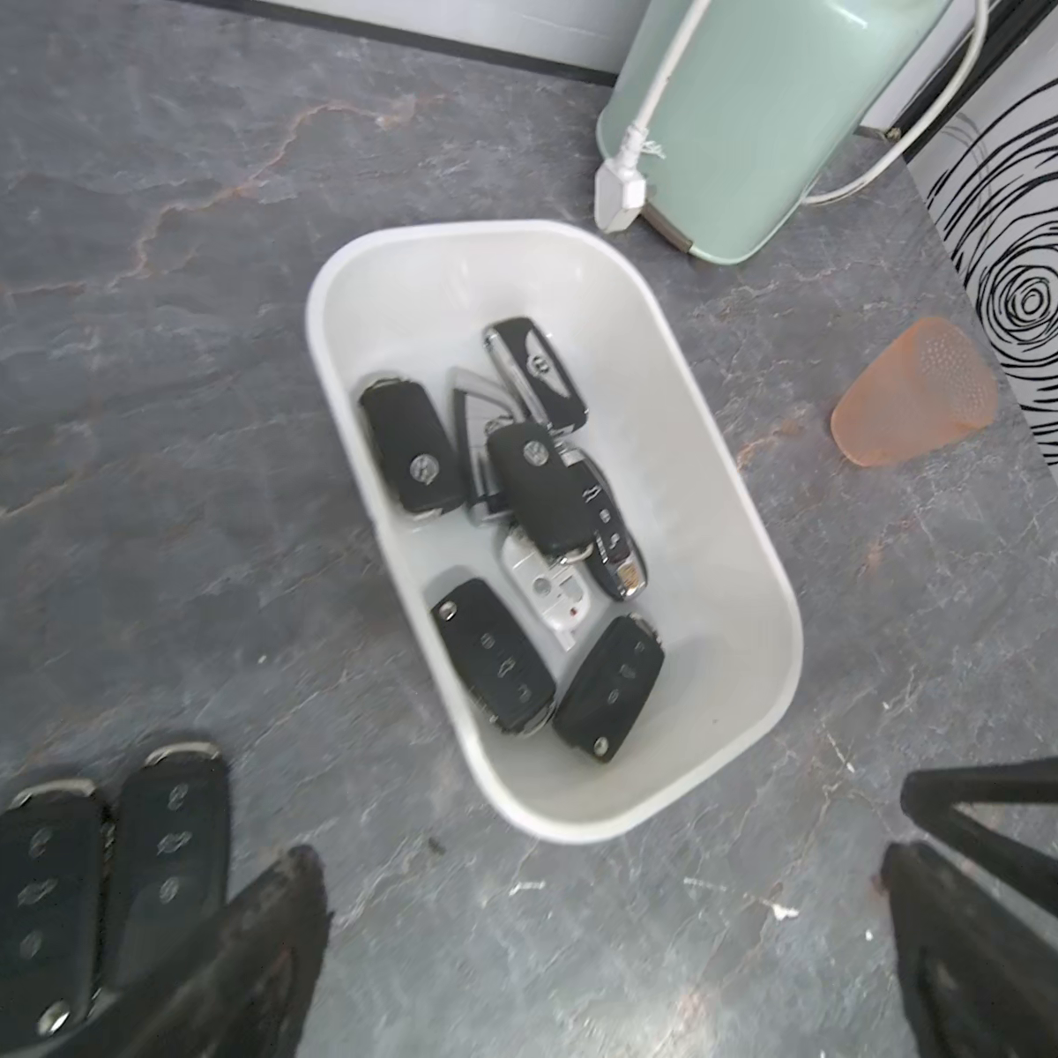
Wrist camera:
Tip to tip, the white storage box measures about 247 millimetres.
